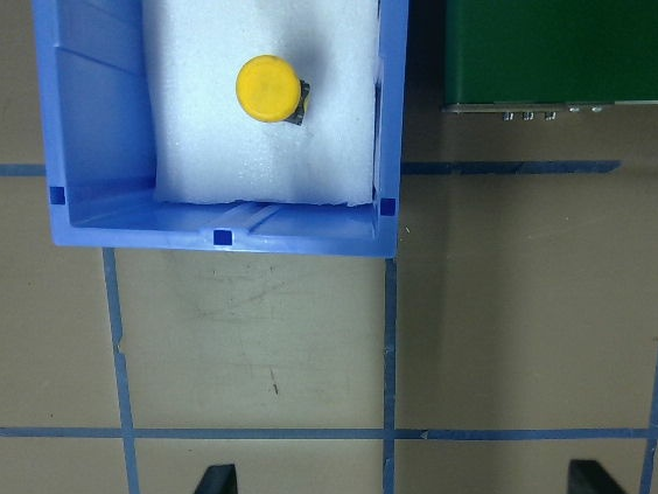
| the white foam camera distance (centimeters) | 41.9 |
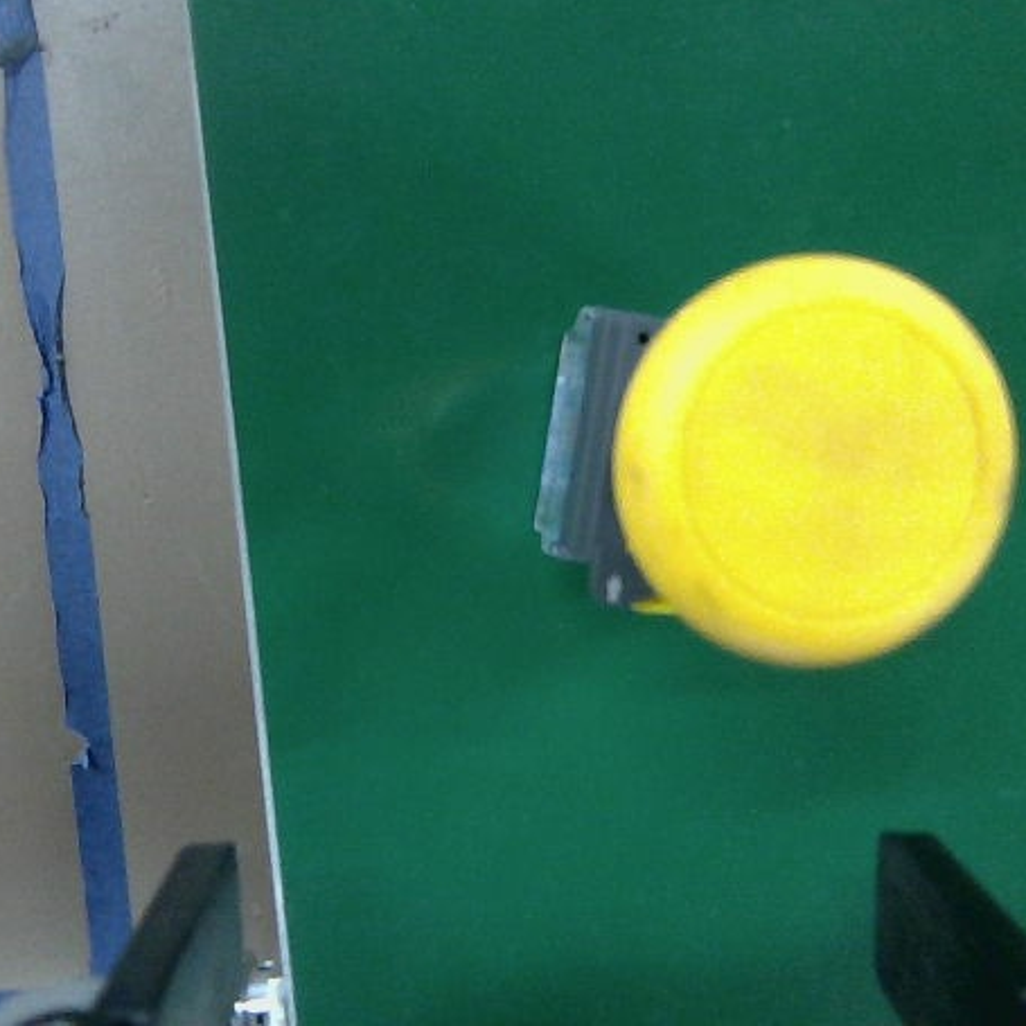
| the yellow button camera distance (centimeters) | 13.1 |
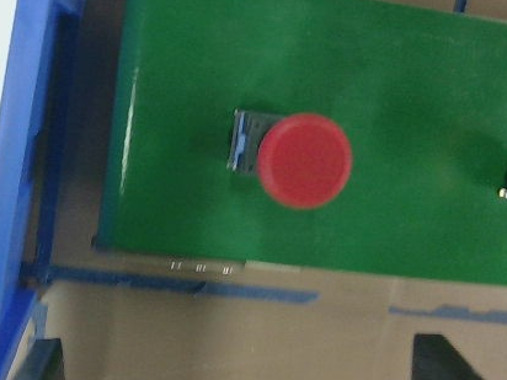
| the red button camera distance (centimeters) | 27.1 |
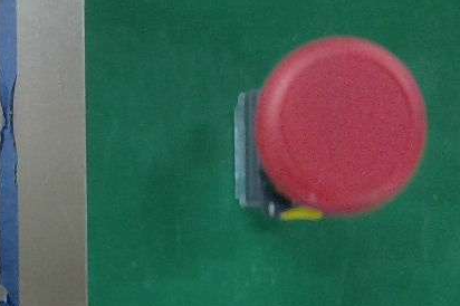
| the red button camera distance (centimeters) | 13.3 |
